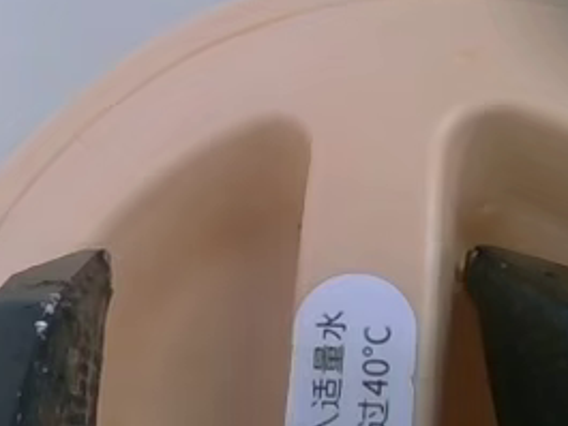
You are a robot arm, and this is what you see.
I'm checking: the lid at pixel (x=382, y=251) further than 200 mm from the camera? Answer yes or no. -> no
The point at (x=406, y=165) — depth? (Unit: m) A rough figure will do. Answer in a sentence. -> From the lens, the point at (x=406, y=165) is about 0.10 m away.
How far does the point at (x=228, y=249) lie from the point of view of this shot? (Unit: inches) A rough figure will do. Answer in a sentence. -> Relative to the camera, the point at (x=228, y=249) sits at a depth of 5 in.
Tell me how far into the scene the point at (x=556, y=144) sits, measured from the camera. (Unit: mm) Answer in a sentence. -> In this image, the depth of the point at (x=556, y=144) is roughly 109 mm.
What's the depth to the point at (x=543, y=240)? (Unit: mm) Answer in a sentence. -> Seen from the camera, the point at (x=543, y=240) lies at a depth of 117 mm.
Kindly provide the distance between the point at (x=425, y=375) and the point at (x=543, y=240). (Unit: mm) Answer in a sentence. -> Going straight from the point at (x=425, y=375) to the point at (x=543, y=240) covers 39 mm.
